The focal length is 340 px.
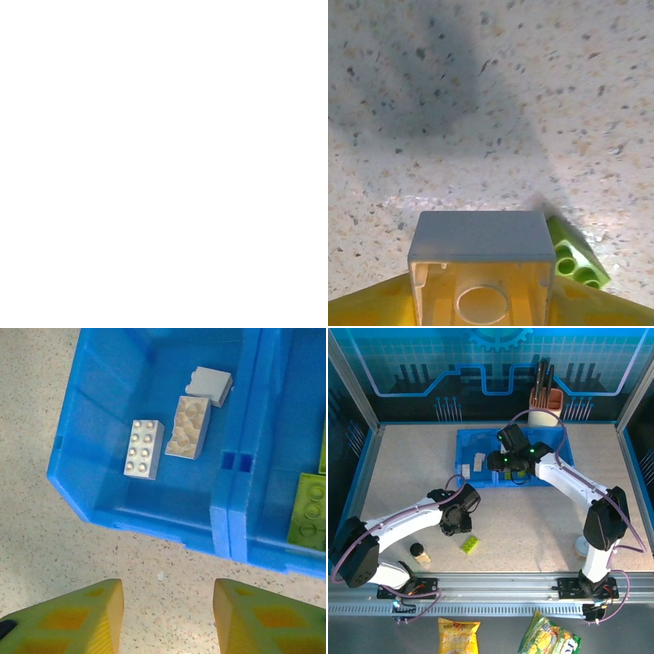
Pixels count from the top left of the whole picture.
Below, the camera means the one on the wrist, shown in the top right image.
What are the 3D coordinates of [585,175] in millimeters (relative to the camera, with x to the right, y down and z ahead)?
(41, 5, 149)

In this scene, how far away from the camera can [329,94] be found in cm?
12.9

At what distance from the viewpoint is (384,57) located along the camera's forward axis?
0.416 feet

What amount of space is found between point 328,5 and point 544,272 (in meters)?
0.12

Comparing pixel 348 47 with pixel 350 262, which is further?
pixel 350 262

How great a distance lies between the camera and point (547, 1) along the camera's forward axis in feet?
0.41

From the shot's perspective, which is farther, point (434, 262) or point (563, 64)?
point (563, 64)

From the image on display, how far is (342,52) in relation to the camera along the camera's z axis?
125 mm

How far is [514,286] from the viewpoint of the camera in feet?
0.26

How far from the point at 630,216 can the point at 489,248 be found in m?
0.10

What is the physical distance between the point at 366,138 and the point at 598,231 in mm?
111

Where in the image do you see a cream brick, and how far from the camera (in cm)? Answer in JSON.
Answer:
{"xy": [479, 249], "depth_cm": 7.5}

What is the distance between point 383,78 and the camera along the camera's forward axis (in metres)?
0.13

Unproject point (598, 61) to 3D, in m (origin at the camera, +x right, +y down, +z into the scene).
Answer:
(0.042, -0.040, 0.134)

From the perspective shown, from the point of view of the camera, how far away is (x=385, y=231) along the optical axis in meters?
0.15

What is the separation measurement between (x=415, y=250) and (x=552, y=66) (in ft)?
0.30

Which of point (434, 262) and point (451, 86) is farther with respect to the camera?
point (451, 86)

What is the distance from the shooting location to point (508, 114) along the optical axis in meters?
0.14

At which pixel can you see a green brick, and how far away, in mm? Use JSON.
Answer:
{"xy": [577, 259], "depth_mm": 139}
